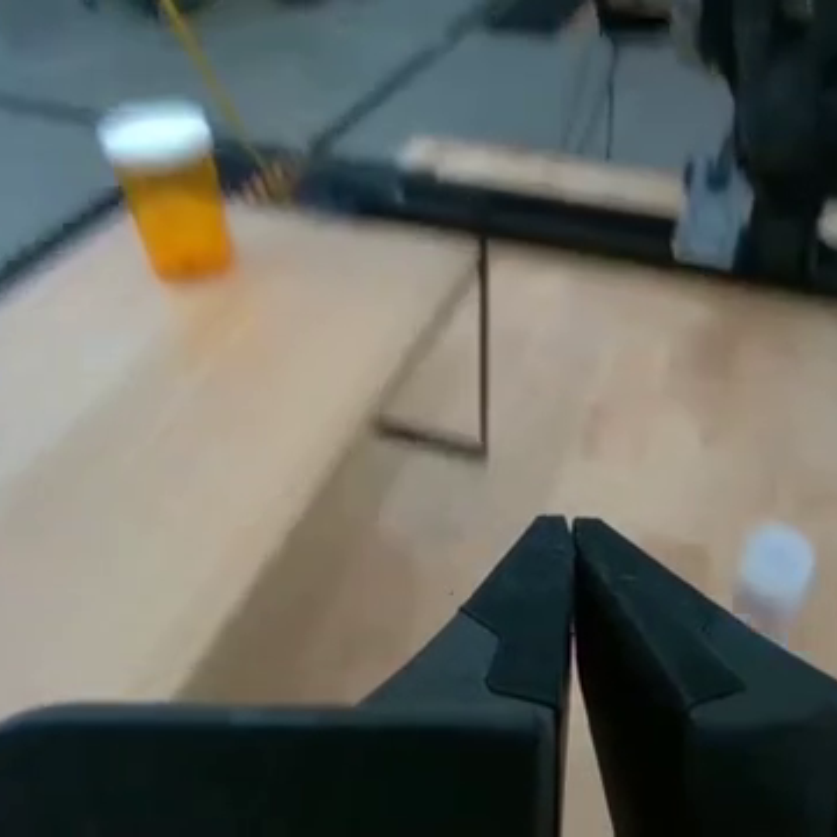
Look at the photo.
<question>In the camera image, is it false that the orange bottle at (156,131) isn't on the white bottle at (777,561)'s right?</question>
<answer>no</answer>
<question>For someone facing the camera, would it be right to tell them the white bottle at (777,561) is on their left compared to the orange bottle at (156,131)?</question>
<answer>yes</answer>
